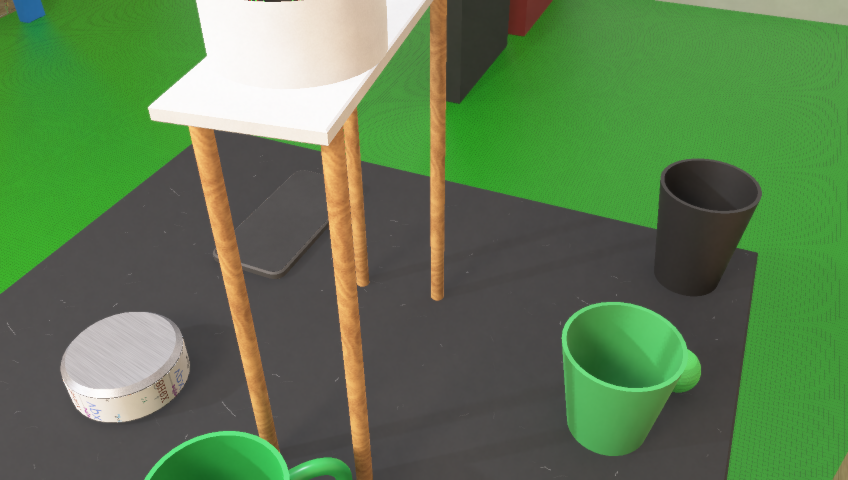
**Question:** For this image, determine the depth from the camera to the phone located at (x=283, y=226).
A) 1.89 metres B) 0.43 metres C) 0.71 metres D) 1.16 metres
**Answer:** C

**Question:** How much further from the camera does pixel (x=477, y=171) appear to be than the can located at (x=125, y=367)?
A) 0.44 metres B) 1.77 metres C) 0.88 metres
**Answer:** B

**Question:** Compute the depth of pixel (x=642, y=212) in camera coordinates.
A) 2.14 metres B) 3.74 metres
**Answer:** A

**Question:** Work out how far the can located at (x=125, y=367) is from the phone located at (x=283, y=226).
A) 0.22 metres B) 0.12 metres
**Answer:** A

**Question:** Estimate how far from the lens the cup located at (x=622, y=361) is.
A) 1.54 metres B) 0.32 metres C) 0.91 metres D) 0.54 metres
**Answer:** D

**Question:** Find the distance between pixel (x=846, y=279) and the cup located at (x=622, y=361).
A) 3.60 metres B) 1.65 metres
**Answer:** B

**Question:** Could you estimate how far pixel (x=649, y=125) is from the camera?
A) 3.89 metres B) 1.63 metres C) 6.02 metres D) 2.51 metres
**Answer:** D

